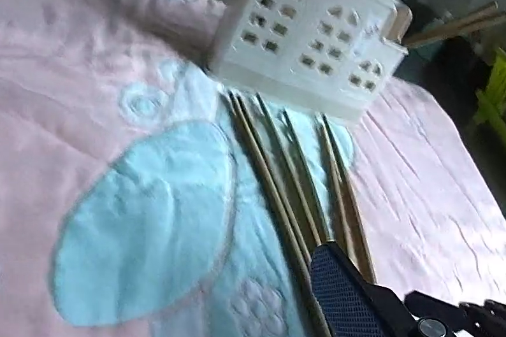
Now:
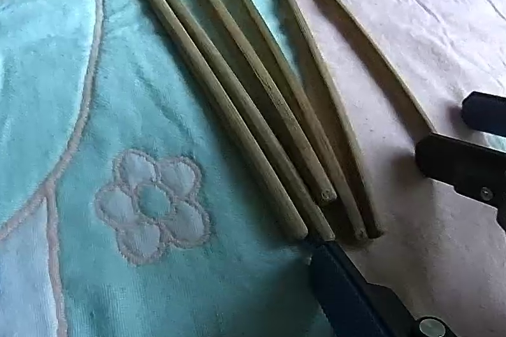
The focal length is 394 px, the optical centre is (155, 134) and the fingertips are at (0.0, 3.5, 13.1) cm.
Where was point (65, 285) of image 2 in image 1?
out of view
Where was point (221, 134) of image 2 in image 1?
[296, 283]
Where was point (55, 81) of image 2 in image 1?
[208, 219]
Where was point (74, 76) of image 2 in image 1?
[219, 219]
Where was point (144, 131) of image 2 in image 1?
[257, 269]
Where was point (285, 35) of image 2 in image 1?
[333, 231]
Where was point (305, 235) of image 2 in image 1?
out of view
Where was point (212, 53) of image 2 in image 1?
[297, 232]
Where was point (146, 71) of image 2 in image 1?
[261, 232]
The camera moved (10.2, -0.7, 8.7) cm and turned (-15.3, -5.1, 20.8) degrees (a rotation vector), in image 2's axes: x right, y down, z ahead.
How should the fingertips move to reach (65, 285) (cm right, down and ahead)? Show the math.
Same point in image 1: out of view, so can't triangulate
Estimated depth ≈ 11.2 cm
Right of the camera ≈ -2.8 cm
Down from the camera ≈ 4.6 cm
From the fingertips = (right, down, depth) - fingertips = (-2.8, 4.6, 11.2) - (0.0, 3.5, 13.1) = (-2.8, 1.1, -1.9) cm
If I closed now, would that point be between the fingertips? maybe
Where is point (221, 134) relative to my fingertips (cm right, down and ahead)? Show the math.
Same point in image 1: (296, 283)
Lens distortion: too large to triangulate
Estimated depth ≈ 14.2 cm
Right of the camera = (x - centre x) × depth / focal length = (221 - 155) × 14.2 / 394 = 2.4 cm
Down from the camera = (y - centre y) × depth / focal length = (134 - 134) × 14.2 / 394 = 0.0 cm
From the fingertips = (right, down, depth) - fingertips = (2.4, 0.0, 14.2) - (0.0, 3.5, 13.1) = (2.4, -3.5, 1.1) cm
If I closed now, would that point be between the fingertips? no
